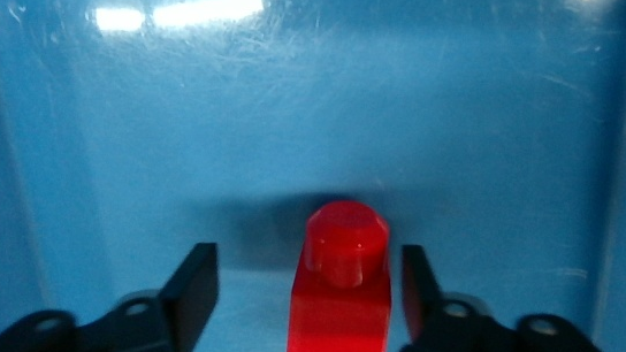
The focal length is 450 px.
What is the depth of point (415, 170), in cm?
15.4
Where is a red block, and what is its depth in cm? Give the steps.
Pixel: (338, 293)
Endpoints: (291, 289), (390, 297)
Apparent size = √((390 - 291)² + (297 - 289)²) = 99 px
Physical size ≈ 3.0 cm
Depth = focal length × physical size / apparent size = 450 × 3.0 / 99 = 13.6 cm
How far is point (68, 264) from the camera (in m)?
0.174
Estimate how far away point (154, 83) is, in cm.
15.2
